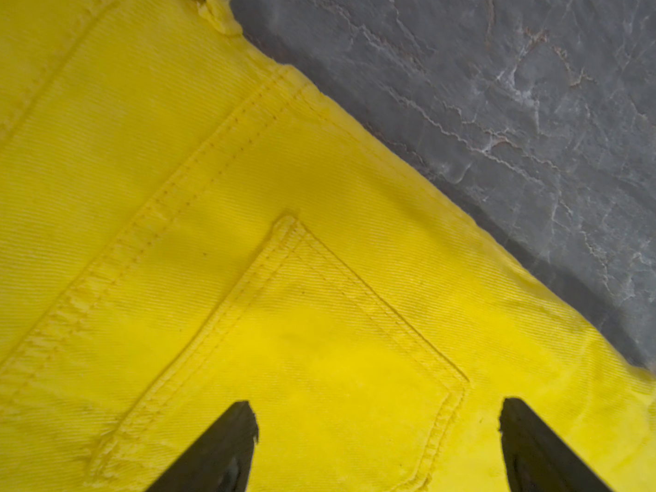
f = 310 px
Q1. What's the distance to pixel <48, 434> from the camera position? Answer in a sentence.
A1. It's about 13.8 centimeters away.

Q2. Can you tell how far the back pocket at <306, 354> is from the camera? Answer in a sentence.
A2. The depth is 14.4 centimeters.

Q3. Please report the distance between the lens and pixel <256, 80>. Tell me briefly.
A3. Roughly 11.1 centimeters.

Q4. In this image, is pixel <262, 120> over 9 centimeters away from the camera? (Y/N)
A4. Y

